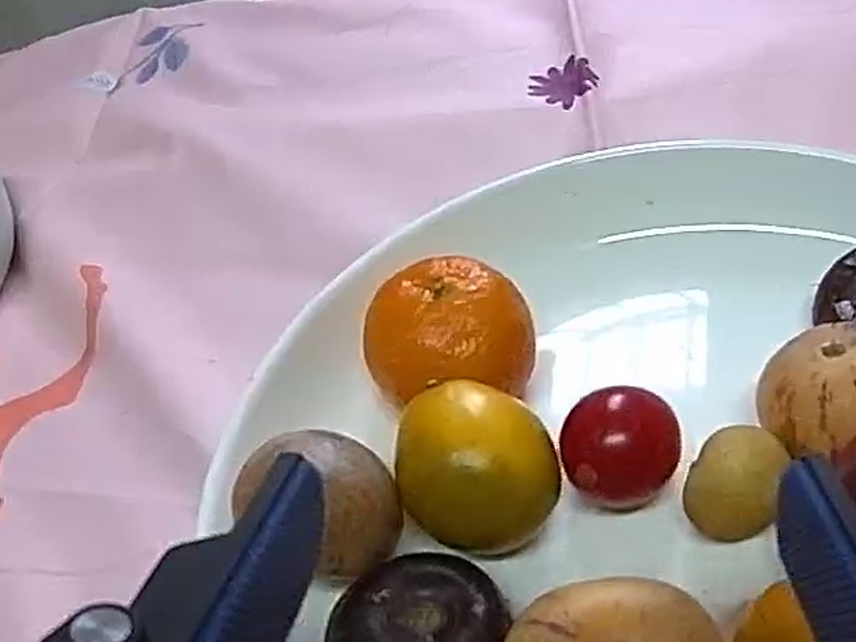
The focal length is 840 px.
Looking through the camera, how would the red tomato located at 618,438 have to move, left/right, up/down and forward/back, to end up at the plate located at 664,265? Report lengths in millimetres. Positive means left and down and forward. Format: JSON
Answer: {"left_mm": -20, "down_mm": -39, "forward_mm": 67}
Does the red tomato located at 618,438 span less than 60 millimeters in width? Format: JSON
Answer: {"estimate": true}
